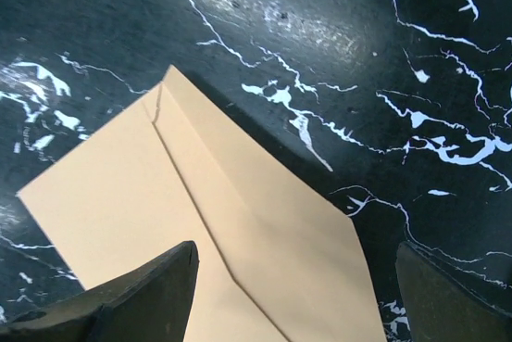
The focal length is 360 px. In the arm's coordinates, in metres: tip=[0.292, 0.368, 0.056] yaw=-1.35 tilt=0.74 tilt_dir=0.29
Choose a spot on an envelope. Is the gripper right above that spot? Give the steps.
Envelope: at (231, 255)
Spot straight below the gripper: (302, 227)
Error right in the image ≈ -0.040 m
Error up in the image ≈ -0.017 m
Image right, in the arm's axes = (cos(yaw), sin(yaw)) = (cos(-1.35), sin(-1.35)) = (0.219, -0.976)
Image up, in the arm's axes = (-sin(yaw), cos(yaw)) = (0.976, 0.219)
Move = error right · image right + error up · image up = -0.040 · (0.219, -0.976) + (-0.017) · (0.976, 0.219) = (-0.025, 0.035) m
Goal = tip + move = (0.292, 0.368) + (-0.025, 0.035) = (0.267, 0.403) m
Length of the move = √((-0.025)² + 0.035²) = 0.043 m
Lined up (within 0.02 m)? 0.043 ≥ 0.02, so no
